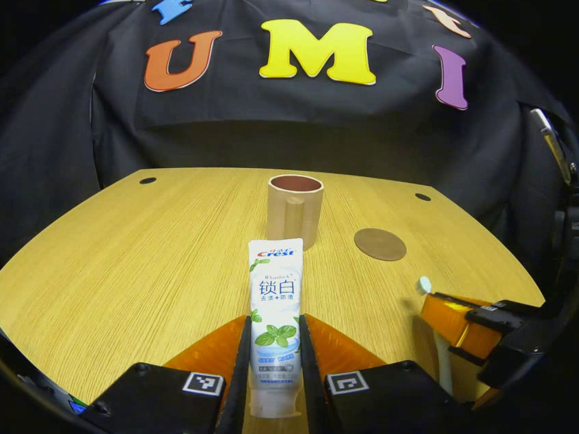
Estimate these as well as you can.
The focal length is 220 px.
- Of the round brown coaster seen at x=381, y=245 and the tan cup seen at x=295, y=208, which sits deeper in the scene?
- The round brown coaster, I'd say.
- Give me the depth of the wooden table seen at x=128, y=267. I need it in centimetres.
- That's 23.1 centimetres.
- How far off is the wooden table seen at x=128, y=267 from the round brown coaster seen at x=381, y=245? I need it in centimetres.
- That's roughly 38.2 centimetres.
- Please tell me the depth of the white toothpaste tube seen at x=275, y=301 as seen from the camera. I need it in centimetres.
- Roughly 12.4 centimetres.
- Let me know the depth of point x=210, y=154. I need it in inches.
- That's 25.0 inches.
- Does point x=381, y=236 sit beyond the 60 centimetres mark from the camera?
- No
